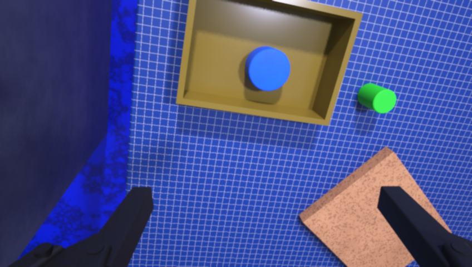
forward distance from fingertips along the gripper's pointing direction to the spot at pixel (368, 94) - 27.5cm
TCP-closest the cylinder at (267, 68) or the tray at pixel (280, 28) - The cylinder
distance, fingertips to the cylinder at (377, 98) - 30.4cm
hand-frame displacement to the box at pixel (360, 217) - Right by 17.3cm / down by 21.5cm / forward by 28.1cm
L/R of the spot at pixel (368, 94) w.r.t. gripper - Right
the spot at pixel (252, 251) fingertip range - 39.4cm
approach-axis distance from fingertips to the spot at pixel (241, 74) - 27.2cm
